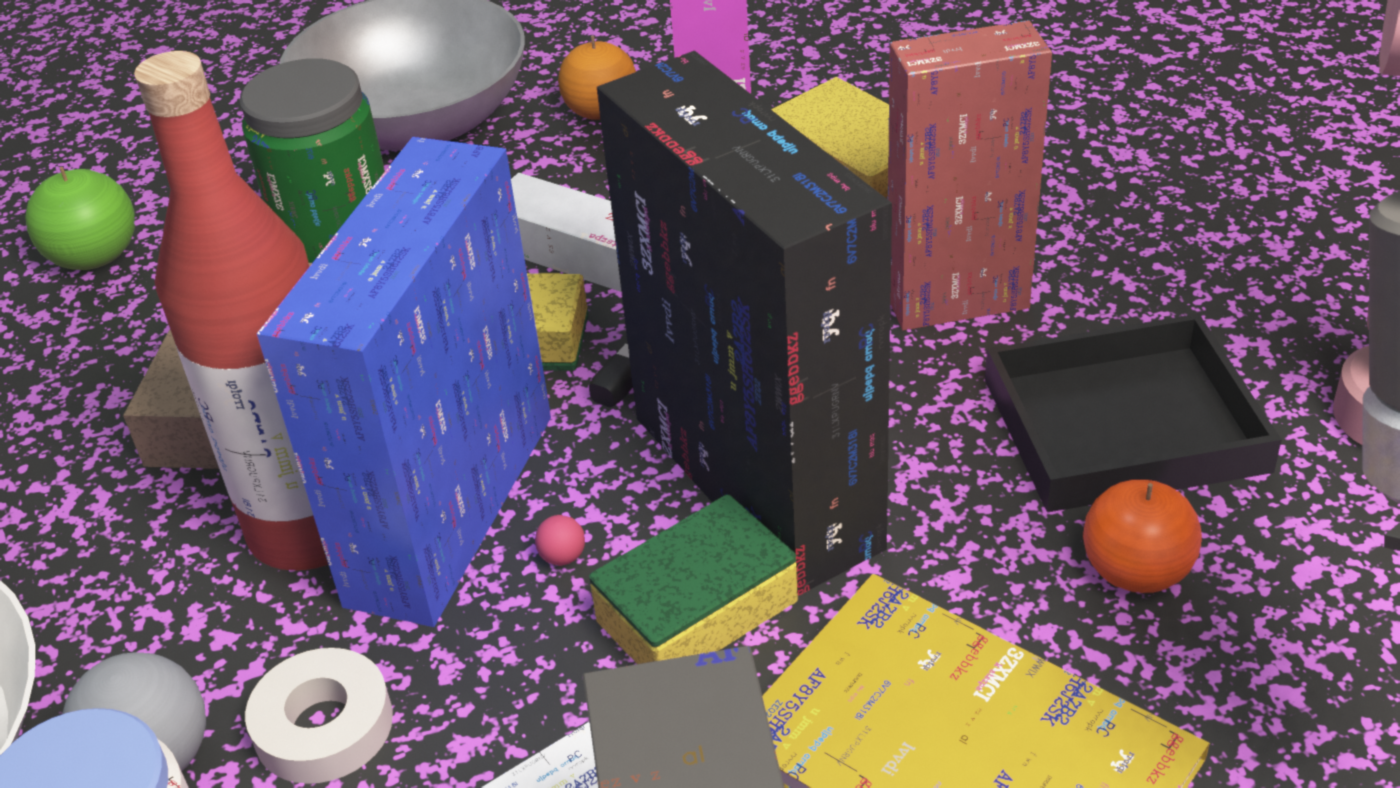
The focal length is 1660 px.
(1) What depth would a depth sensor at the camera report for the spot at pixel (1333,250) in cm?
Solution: 109.1 cm.
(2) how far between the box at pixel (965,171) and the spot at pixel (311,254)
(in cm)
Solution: 42.4 cm.
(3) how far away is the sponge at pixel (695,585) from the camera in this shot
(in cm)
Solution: 85.7 cm.
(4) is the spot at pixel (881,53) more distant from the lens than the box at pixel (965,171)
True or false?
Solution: True.
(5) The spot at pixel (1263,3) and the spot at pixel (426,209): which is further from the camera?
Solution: The spot at pixel (1263,3).
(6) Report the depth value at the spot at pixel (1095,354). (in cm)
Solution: 101.3 cm.
